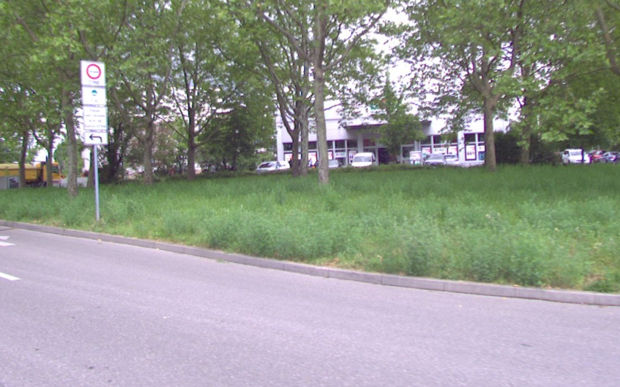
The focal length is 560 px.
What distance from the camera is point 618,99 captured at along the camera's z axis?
117 ft

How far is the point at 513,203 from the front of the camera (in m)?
13.4

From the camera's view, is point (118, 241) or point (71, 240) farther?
point (71, 240)

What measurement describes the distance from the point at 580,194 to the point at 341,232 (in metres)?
9.28

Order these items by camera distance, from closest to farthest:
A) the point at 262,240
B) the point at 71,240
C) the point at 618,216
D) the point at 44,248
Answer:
the point at 262,240, the point at 618,216, the point at 44,248, the point at 71,240

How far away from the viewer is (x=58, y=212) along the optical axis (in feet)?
53.6

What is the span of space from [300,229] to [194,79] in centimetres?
3719

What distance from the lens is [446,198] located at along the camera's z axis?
497 inches

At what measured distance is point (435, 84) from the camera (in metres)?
35.2

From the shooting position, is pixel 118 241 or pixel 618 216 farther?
pixel 118 241

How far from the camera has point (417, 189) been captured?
14949 mm

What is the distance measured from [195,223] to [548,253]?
6.51 m

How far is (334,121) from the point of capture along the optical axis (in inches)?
2381

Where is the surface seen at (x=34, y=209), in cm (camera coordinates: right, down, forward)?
(-777, 44, 1553)

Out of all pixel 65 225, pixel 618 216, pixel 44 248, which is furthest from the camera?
pixel 65 225

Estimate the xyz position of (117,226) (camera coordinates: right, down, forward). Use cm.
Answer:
(-432, 71, 1245)

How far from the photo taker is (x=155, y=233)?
10.8 meters

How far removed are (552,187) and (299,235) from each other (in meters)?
10.2

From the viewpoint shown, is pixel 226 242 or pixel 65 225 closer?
pixel 226 242

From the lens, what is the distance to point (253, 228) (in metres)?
9.05

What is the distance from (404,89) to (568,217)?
27205 mm

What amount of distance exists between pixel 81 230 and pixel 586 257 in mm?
10535

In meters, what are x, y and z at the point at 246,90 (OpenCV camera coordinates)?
(-5.47, -8.53, 46.71)
